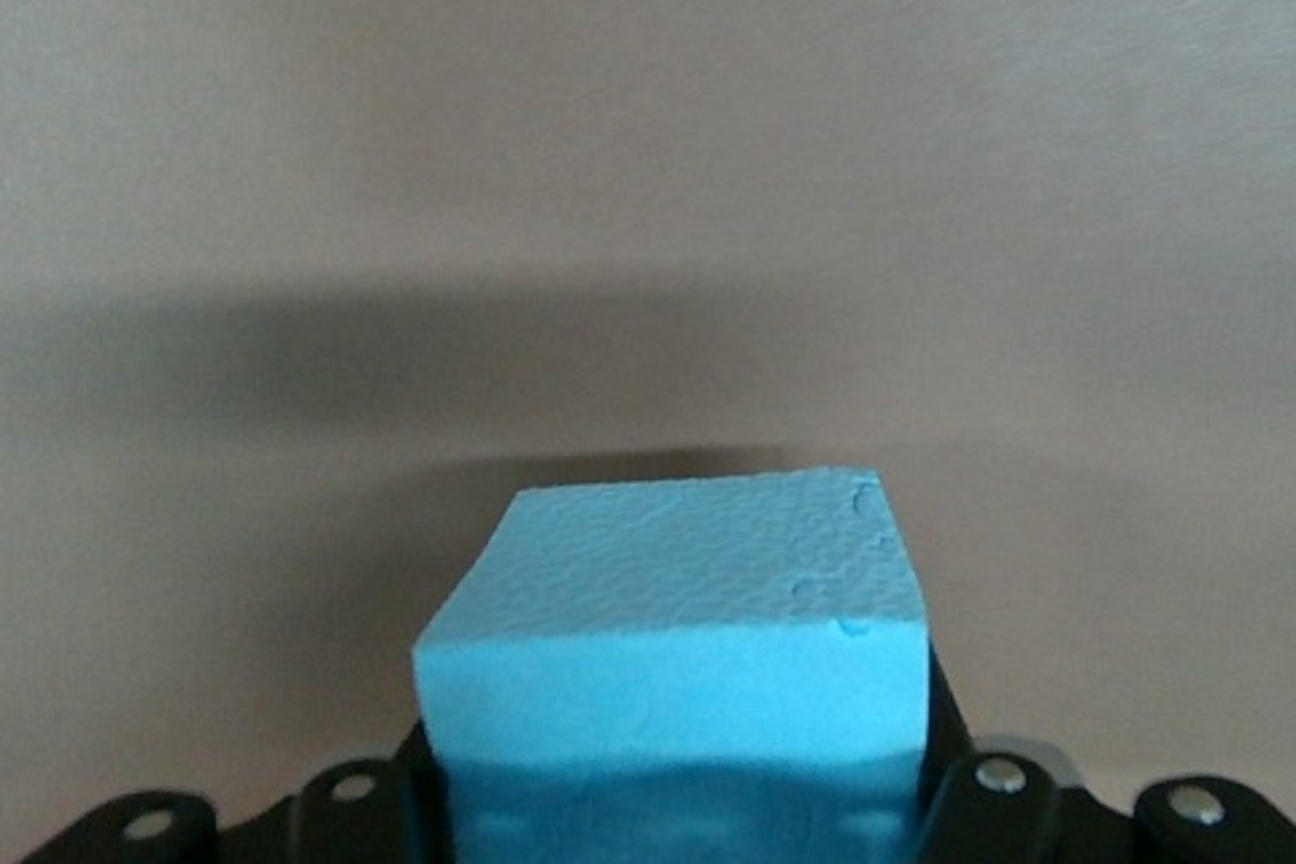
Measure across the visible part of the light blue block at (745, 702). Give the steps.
Actual size: about 5.7 cm
Edges: (422, 702), (927, 702)
Size in pixels = 927 - 422 = 505 px
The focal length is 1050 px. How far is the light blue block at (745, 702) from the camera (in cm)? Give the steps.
Distance = focal length * actual size / size in pixels = 1050 * 5.7 / 505 = 11.9 cm
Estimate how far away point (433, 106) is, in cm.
21.8
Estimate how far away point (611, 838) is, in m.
0.119
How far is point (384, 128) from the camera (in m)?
0.219
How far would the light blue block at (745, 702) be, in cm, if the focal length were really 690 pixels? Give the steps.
Distance = focal length * actual size / size in pixels = 690 * 5.7 / 505 = 7.8 cm
